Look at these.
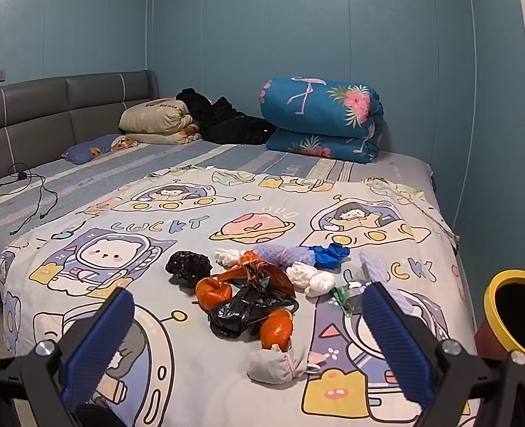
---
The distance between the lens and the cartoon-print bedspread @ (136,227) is 0.69 meters.
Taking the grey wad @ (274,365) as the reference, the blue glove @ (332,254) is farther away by 0.25 meters.
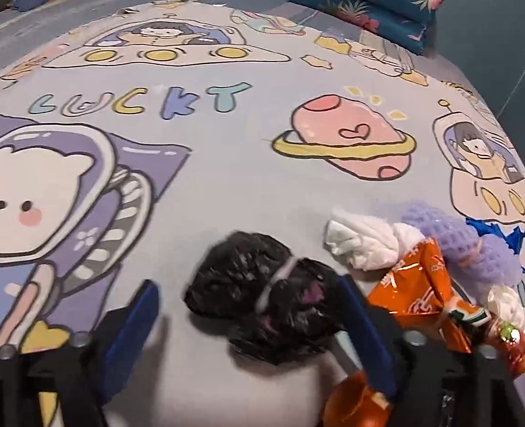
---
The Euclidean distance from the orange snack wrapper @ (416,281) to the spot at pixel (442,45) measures 1.59 meters.
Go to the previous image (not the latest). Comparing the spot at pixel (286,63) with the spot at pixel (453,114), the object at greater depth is the spot at pixel (286,63).
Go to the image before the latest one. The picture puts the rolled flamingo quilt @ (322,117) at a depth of 1.34 meters.
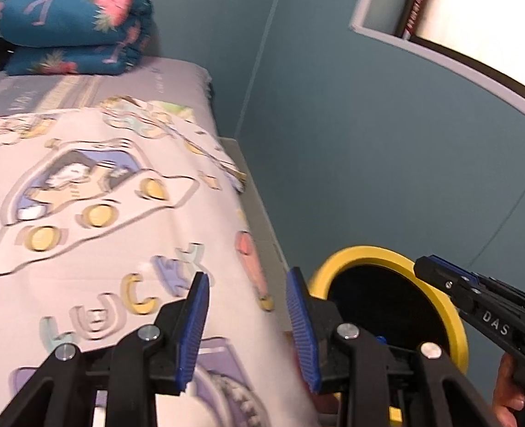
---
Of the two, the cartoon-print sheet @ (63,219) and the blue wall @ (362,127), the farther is the blue wall.
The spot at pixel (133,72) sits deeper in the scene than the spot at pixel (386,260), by 0.57 meters.
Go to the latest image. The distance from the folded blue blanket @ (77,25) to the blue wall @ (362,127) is 1.03 meters.
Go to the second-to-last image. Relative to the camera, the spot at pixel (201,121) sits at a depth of 0.26 meters.
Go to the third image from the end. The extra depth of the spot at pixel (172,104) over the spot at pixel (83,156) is 0.31 meters.
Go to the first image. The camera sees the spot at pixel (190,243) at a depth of 0.62 meters.
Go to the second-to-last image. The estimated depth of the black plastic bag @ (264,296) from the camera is 0.12 meters.
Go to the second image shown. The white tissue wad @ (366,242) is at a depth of 0.17 meters.
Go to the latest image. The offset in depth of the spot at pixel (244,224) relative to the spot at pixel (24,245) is 0.25 meters.
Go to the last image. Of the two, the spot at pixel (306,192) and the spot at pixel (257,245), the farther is the spot at pixel (257,245).
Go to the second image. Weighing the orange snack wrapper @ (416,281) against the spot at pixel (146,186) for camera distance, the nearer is the orange snack wrapper @ (416,281).
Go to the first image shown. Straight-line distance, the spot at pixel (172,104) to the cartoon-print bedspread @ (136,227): 1.48 meters.
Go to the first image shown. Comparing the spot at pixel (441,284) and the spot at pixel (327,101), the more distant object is the spot at pixel (327,101).
